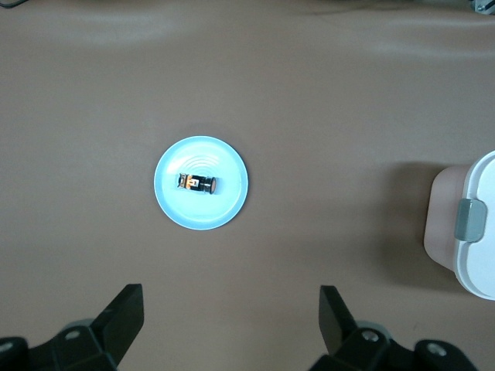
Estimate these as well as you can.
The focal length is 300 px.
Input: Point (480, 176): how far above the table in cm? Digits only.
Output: 15
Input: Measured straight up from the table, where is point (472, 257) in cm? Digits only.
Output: 15
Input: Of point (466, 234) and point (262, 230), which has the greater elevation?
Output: point (466, 234)
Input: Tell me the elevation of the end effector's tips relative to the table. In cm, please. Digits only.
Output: 44
